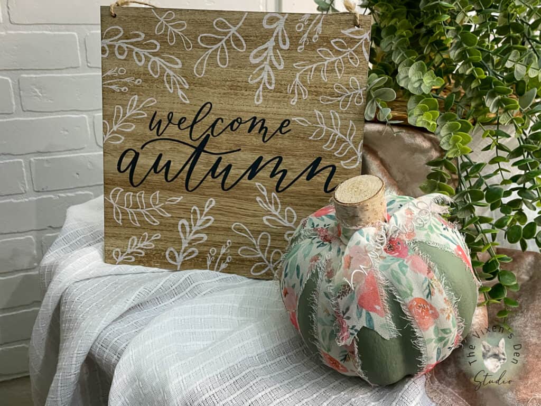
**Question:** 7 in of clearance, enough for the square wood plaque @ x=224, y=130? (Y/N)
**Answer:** N

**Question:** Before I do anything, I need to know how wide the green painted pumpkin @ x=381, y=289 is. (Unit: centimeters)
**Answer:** 15.2 cm wide.

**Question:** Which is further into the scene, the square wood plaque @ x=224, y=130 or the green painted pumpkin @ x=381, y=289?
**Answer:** The square wood plaque sits farther back.

